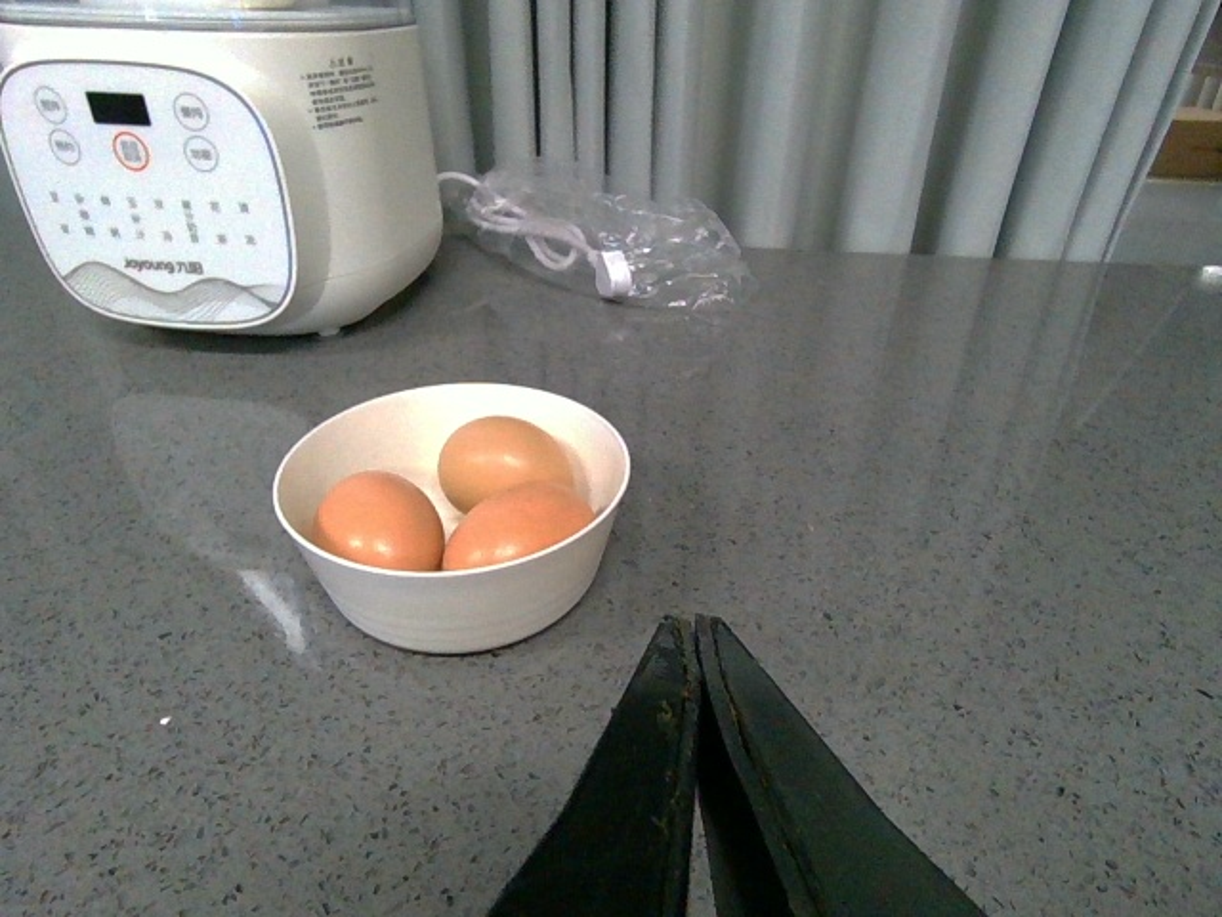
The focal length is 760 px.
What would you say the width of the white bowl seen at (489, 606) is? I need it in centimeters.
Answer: About 10.5 centimeters across.
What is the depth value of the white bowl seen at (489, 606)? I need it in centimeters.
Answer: It's 22.7 centimeters away.
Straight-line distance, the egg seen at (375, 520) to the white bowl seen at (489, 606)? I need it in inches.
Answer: About 1.9 inches.
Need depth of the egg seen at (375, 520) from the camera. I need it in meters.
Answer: I'd estimate 0.243 meters.
